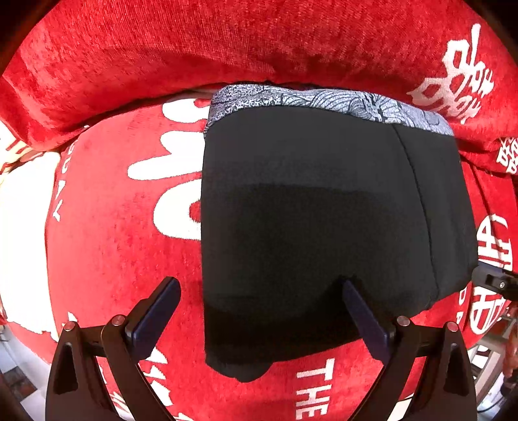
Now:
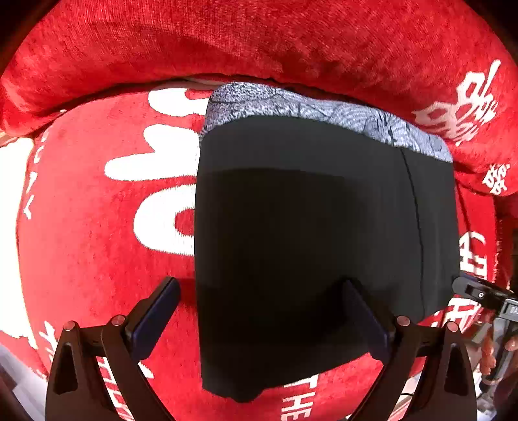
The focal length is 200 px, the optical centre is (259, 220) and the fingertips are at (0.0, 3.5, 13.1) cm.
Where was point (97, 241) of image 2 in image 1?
[121, 233]
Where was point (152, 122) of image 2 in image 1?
[167, 129]
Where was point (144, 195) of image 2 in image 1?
[162, 191]
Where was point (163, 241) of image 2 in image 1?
[180, 228]
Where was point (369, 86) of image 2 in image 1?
[357, 73]
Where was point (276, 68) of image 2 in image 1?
[268, 70]
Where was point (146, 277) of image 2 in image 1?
[164, 262]
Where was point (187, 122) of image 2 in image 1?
[197, 127]
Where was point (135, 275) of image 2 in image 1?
[154, 261]
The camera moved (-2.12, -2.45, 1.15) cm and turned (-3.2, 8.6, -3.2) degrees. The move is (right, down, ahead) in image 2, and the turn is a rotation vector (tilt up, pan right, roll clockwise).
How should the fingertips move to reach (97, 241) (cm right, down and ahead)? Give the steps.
Same point in image 1: (121, 233)
Lens distortion: too large to triangulate
Depth ≈ 14.4 cm
Right of the camera ≈ -15.5 cm
Down from the camera ≈ 2.0 cm
Offset = (right, down, depth) − fingertips = (-15.5, 2.0, 14.4) − (0.0, 3.5, 13.1) = (-15.5, -1.5, 1.3) cm
Between the fingers? no
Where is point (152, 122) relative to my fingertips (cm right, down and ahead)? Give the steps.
Same point in image 1: (167, 129)
Lens distortion: too large to triangulate
Depth ≈ 16.5 cm
Right of the camera ≈ -11.0 cm
Down from the camera ≈ -10.0 cm
Offset = (right, down, depth) − fingertips = (-11.0, -10.0, 16.5) − (0.0, 3.5, 13.1) = (-11.0, -13.5, 3.4) cm
Between the fingers? no
